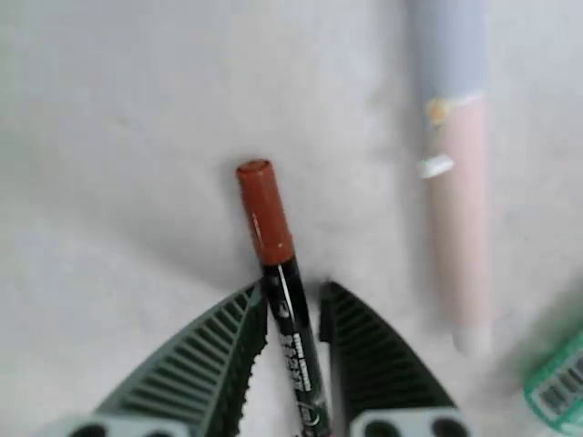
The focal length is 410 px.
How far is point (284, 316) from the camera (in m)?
0.127
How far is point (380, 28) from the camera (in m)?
0.100
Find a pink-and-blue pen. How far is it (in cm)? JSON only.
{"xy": [455, 182], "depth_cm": 11.7}
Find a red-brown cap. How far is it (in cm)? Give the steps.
Location: (265, 212)
Opposite edges: (251, 160), (278, 263)
Apparent span = √((278 − 251)² + (263 − 160)²) = 106 px
Physical span ≈ 3.3 cm
Distance = focal length × physical span / apparent span = 410 × 3.3 / 106 = 12.8 cm
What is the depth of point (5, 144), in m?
0.113
